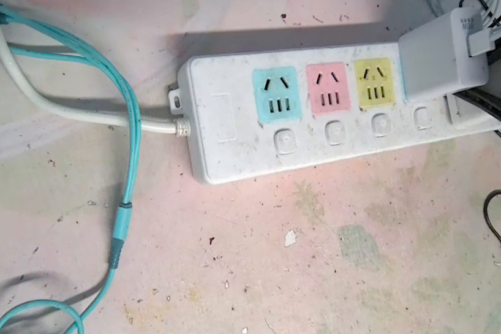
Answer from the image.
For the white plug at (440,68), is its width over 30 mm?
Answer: yep
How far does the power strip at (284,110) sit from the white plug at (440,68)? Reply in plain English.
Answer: Estimated: 112 mm.
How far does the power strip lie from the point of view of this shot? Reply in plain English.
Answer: It's about 280 mm away.
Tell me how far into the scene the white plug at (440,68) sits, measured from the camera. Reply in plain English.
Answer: 284 mm or so.
